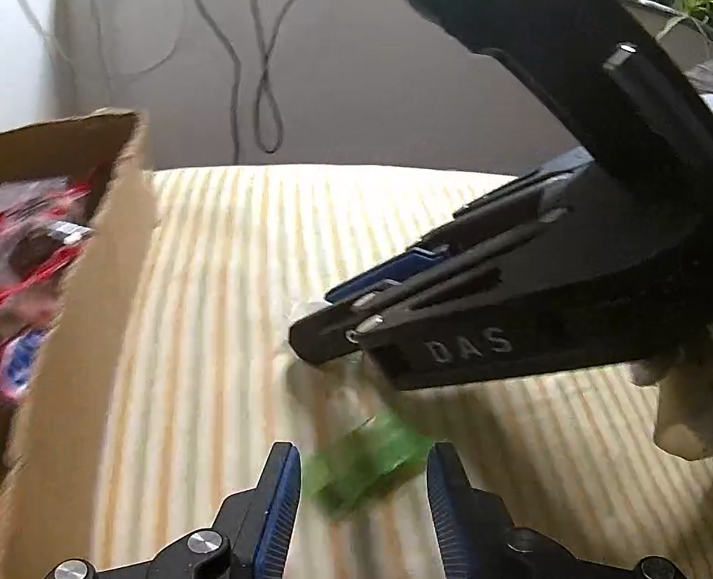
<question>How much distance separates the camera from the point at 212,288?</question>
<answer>About 20.1 centimeters.</answer>
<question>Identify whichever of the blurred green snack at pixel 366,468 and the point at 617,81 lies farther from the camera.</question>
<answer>The blurred green snack at pixel 366,468.</answer>
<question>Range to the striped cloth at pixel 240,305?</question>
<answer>About 19.5 centimeters.</answer>
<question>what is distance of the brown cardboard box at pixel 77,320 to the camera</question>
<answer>About 11.5 centimeters.</answer>
